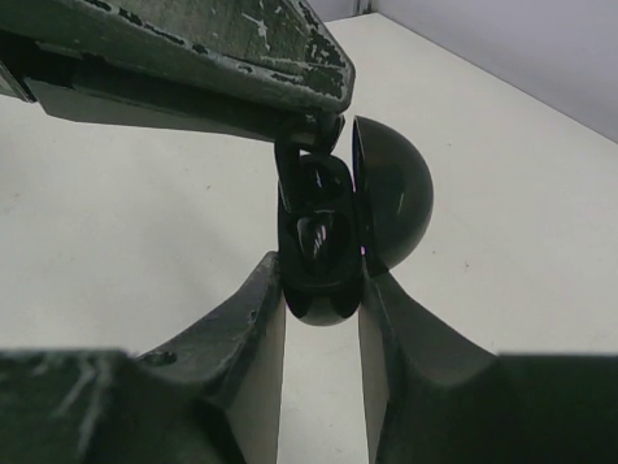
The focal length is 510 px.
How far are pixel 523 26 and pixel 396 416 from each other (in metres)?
0.674

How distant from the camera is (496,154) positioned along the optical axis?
1.719 ft

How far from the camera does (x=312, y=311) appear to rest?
0.391 ft

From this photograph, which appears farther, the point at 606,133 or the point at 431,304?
the point at 606,133

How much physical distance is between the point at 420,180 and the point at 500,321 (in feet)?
0.930

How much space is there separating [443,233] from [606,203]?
0.178 m

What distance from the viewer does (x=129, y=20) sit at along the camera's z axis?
95 millimetres

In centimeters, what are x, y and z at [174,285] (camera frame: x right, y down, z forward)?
(-9.9, 3.9, 38.0)

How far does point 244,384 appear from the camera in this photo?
0.070m

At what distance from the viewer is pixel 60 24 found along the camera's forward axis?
0.097m

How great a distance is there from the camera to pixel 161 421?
46mm

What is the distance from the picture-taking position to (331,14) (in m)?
0.860

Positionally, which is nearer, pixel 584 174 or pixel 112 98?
pixel 112 98

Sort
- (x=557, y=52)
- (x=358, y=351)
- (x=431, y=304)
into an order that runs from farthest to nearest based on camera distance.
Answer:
(x=557, y=52) > (x=431, y=304) > (x=358, y=351)

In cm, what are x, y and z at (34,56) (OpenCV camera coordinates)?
(-6.7, -4.3, 12.3)

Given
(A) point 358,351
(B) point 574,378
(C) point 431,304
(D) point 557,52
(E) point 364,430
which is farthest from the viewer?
(D) point 557,52

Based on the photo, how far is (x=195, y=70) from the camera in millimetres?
105

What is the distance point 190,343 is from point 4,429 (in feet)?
0.174

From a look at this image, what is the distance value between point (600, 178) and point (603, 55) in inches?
6.38

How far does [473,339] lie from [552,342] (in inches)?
2.26

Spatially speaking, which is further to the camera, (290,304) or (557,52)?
(557,52)

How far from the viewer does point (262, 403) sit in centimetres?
9.0

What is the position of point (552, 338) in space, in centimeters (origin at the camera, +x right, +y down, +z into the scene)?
(17.4, 7.6, 35.6)
